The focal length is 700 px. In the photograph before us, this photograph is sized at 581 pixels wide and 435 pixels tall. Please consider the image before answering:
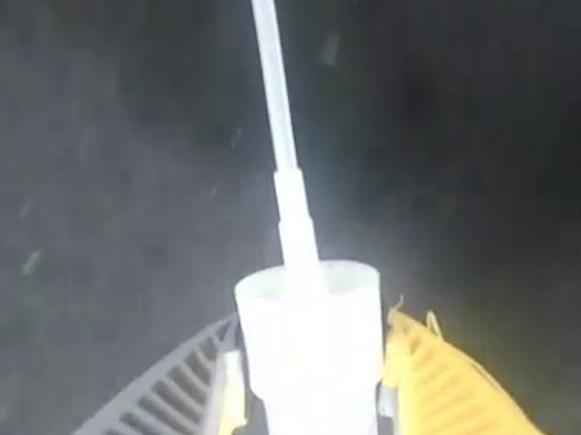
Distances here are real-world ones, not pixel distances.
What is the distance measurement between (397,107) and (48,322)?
93 mm

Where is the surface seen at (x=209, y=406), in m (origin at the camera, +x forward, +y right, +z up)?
(0.106, -0.012, -0.029)

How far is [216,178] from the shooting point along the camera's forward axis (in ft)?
0.477

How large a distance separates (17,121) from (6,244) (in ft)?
0.094

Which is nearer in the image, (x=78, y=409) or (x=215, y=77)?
(x=215, y=77)

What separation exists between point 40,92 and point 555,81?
0.100 metres

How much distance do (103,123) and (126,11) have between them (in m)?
0.023

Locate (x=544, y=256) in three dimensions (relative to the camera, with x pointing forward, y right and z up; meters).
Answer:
(0.152, 0.057, -0.009)

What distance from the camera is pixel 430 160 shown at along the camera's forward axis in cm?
14.3

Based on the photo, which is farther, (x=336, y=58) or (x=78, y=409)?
(x=78, y=409)

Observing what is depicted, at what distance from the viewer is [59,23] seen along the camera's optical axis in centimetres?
13.3

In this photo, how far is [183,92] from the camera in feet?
0.450

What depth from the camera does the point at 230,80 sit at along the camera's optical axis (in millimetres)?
136

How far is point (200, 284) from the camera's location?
158mm

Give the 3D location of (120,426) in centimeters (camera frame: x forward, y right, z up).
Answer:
(9.9, -2.4, -2.9)

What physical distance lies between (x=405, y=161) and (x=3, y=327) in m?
0.099

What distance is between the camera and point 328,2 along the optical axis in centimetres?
12.9

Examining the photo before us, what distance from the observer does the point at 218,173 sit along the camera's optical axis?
0.475 ft

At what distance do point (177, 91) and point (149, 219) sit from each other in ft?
0.096

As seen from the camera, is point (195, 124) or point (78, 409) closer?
point (195, 124)

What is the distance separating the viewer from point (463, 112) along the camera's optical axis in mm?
138
